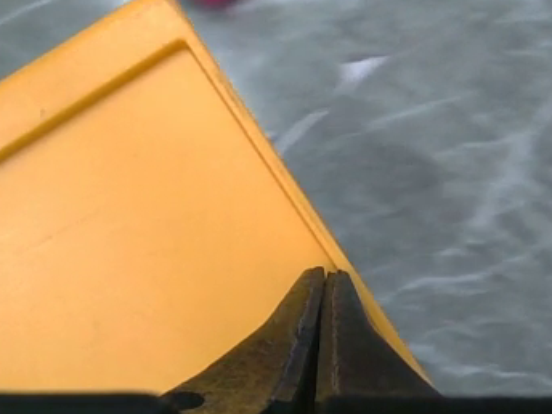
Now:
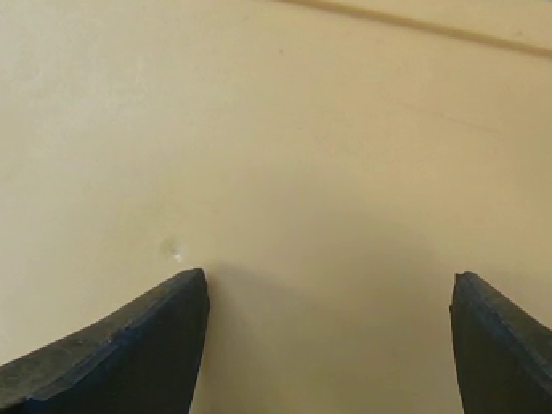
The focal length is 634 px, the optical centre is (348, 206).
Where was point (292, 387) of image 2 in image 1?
out of view
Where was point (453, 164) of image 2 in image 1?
out of view
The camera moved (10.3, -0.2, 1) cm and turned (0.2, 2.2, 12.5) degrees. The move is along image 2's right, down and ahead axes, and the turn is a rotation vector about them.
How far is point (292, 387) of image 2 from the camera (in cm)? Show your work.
Same point in image 1: out of view, so can't triangulate
Depth: about 15.5 cm
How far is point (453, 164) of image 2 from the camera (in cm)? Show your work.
Same point in image 1: out of view, so can't triangulate
Depth: about 16.4 cm
